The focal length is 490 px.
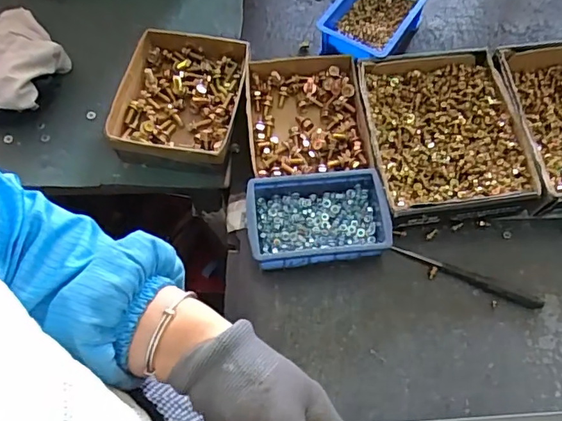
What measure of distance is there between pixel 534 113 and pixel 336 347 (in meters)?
0.387

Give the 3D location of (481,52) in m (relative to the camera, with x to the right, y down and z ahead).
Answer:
(0.249, -0.197, 0.605)

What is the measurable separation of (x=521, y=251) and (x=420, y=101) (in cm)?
21.5

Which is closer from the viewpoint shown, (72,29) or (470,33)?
(470,33)

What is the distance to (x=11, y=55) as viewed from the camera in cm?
63.7

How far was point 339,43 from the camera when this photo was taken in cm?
62.3

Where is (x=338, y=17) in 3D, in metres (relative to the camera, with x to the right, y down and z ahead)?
(0.077, -0.260, 0.659)

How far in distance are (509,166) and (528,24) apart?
0.274m

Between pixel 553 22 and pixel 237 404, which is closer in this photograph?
pixel 237 404

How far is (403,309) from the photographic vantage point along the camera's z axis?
1.713ft

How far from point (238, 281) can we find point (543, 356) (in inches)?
13.12

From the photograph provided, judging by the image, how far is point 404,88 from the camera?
1.985 ft

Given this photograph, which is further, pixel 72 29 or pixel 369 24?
pixel 72 29

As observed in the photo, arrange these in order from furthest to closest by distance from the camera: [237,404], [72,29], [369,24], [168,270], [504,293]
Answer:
1. [72,29]
2. [369,24]
3. [504,293]
4. [168,270]
5. [237,404]

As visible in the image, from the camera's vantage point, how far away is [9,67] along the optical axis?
2.031 ft

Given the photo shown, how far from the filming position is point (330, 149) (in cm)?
58.5

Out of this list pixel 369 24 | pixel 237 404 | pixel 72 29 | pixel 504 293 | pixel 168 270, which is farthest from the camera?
pixel 72 29

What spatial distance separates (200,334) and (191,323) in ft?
0.034

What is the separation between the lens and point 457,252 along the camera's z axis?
55.0 cm

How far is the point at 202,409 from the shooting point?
0.335 meters

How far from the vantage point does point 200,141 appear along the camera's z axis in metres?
0.590

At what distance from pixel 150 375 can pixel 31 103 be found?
425 mm

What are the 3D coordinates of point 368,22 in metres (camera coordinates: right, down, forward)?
(0.119, -0.256, 0.665)
